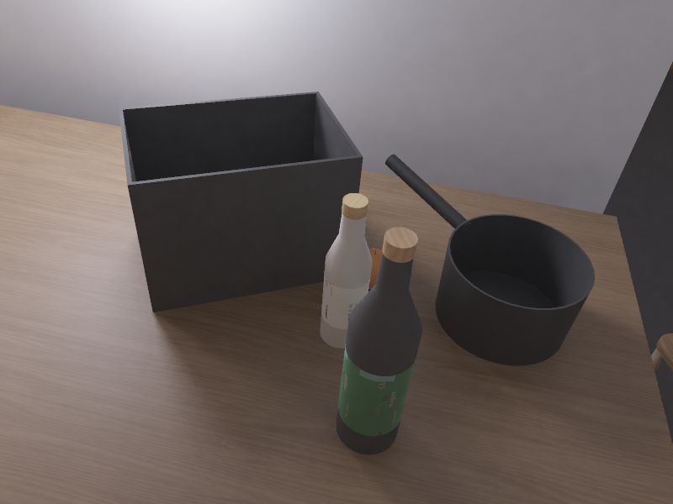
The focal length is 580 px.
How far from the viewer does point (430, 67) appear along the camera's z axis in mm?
1102

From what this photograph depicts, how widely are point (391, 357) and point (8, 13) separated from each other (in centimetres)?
117.5

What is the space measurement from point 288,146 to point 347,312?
334 millimetres

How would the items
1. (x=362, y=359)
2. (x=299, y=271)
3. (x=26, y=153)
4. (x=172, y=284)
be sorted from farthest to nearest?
(x=26, y=153) > (x=299, y=271) > (x=172, y=284) > (x=362, y=359)

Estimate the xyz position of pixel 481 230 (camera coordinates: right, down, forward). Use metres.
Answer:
(0.222, -0.033, 0.885)

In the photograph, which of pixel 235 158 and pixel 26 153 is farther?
pixel 26 153

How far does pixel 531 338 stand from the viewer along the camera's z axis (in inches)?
29.96

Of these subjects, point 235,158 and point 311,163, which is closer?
point 311,163

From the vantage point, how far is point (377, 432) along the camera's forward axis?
2.140 feet

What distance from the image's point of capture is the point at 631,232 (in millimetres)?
2526

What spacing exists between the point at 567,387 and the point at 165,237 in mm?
571

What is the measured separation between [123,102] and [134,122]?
20.68 inches

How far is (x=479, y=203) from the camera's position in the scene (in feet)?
3.590

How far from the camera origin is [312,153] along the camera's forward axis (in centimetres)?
97.7

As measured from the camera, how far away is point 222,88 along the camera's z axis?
4.036ft

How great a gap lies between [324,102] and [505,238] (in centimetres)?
34.9

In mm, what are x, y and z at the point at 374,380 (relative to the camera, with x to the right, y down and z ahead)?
(39, 132, 592)

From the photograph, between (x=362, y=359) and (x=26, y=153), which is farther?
(x=26, y=153)

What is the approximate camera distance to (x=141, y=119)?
844 millimetres

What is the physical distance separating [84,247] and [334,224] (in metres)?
0.412

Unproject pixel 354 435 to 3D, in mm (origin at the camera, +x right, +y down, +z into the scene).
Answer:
(21, 211, 665)

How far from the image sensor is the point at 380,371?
1.906 ft

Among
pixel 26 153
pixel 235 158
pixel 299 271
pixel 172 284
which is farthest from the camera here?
pixel 26 153
